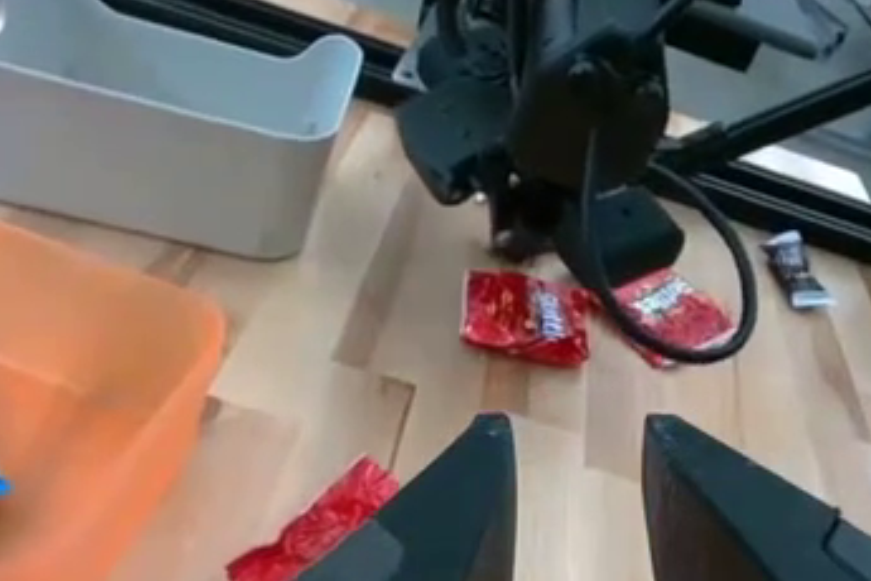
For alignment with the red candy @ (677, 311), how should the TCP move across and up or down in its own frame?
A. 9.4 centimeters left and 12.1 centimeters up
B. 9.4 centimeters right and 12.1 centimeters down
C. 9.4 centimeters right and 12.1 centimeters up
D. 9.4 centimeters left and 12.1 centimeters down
B
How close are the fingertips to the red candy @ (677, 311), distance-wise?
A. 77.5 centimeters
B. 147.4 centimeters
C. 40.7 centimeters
C
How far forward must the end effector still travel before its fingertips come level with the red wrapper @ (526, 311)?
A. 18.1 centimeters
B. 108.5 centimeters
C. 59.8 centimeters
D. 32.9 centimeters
D
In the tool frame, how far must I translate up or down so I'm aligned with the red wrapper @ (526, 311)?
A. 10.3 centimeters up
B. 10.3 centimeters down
B
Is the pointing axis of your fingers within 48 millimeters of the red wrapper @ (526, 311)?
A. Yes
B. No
B
